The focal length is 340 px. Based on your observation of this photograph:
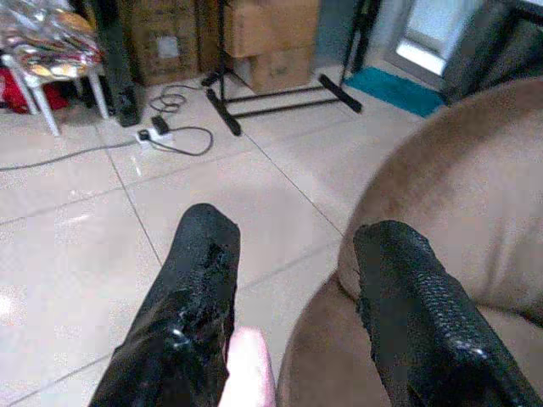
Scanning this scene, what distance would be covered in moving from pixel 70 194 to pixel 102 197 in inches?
4.16

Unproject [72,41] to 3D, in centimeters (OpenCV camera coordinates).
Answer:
(-68.6, -54.5, 117.1)

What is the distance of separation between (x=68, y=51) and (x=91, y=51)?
7.2 centimetres

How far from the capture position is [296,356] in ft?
1.651

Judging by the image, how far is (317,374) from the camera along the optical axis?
47.4cm

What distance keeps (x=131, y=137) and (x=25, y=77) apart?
389 millimetres

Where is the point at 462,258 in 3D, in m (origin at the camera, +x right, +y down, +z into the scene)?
(0.257, 0.078, 0.466)

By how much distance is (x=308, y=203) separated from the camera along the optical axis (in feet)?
3.957

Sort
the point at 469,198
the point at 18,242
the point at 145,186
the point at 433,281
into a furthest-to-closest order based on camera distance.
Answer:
1. the point at 145,186
2. the point at 18,242
3. the point at 469,198
4. the point at 433,281

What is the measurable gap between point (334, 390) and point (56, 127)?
1.387 meters

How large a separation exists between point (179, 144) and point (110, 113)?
1.188 feet

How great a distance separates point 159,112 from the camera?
4.948ft

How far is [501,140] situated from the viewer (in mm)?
430

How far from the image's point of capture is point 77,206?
1114 millimetres

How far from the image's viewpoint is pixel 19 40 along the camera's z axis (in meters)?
1.130

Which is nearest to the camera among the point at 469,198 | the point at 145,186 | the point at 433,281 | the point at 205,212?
the point at 433,281

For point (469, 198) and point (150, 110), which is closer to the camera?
point (469, 198)

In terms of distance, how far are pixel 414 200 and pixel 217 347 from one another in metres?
0.415

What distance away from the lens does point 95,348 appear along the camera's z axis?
2.724ft

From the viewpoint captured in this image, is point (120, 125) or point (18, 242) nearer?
point (18, 242)

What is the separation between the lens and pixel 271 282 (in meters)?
0.978

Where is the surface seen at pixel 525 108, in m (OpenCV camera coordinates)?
(0.329, -0.121, 0.449)

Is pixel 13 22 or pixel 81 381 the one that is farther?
pixel 13 22
